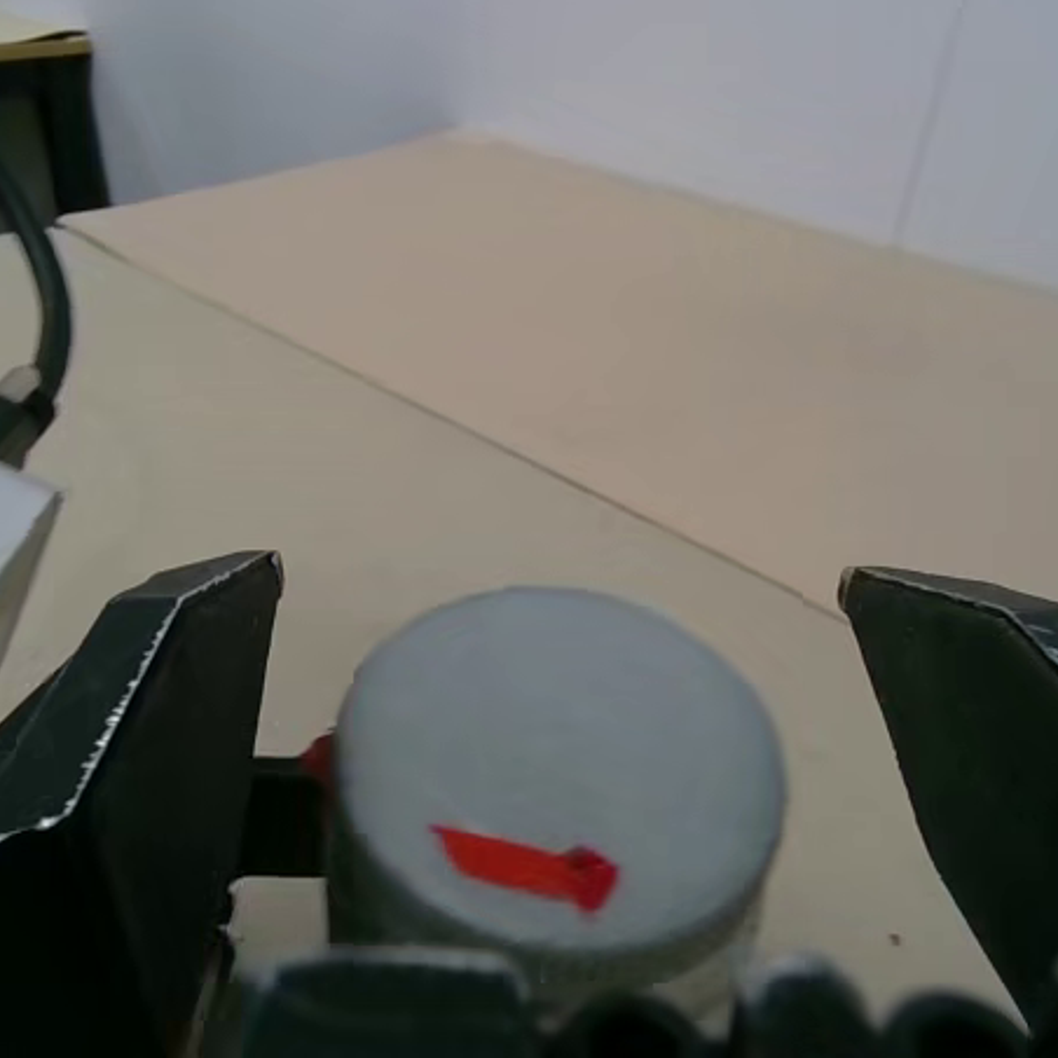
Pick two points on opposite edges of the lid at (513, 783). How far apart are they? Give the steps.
Physical span ≈ 4.5 cm
Edge pixels: (333, 733), (772, 856)
Span in pixels = √((772 − 333)² + (856 − 733)²) = 456 px
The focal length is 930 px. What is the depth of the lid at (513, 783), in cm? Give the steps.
Depth = focal length × physical span / span in pixels = 930 × 4.5 / 456 = 9.2 cm
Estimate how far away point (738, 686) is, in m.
0.10
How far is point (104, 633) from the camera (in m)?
0.07
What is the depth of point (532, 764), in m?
0.09
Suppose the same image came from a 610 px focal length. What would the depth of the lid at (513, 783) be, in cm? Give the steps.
Depth = focal length × physical span / span in pixels = 610 × 4.5 / 456 = 6.0 cm
